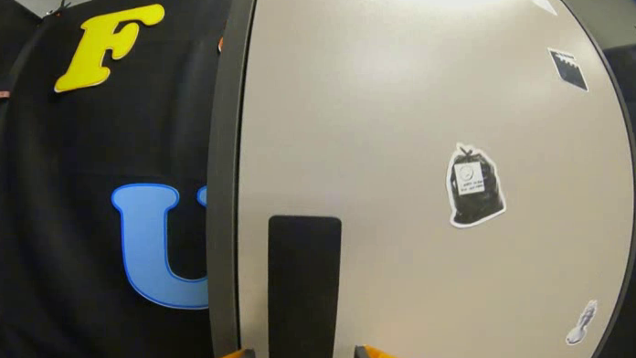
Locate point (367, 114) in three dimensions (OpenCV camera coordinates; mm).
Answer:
(28, -42, 164)

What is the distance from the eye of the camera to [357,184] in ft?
0.522

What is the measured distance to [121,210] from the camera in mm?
504

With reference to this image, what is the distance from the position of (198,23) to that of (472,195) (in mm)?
835

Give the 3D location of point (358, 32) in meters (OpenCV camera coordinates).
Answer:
(0.027, -0.109, 0.170)

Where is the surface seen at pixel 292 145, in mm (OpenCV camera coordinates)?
(-13, -21, 159)

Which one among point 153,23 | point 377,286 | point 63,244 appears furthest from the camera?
point 153,23

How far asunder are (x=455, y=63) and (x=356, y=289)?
0.582ft

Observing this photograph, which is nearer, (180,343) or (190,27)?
(180,343)

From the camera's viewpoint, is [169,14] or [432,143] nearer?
[432,143]

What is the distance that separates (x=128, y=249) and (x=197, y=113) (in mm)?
367

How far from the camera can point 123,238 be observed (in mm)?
488

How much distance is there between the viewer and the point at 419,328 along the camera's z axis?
15.2 cm

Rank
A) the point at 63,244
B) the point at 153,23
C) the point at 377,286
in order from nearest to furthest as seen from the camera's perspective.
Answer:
the point at 377,286, the point at 63,244, the point at 153,23

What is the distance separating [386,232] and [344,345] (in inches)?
3.15

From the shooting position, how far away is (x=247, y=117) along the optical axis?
159 millimetres

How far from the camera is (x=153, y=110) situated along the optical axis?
60.4 centimetres

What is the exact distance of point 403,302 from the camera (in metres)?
0.154

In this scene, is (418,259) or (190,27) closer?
(418,259)

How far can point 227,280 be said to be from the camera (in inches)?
5.80

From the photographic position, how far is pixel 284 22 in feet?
0.549

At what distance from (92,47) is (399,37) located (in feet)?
2.902

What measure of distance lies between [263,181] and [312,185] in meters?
0.026
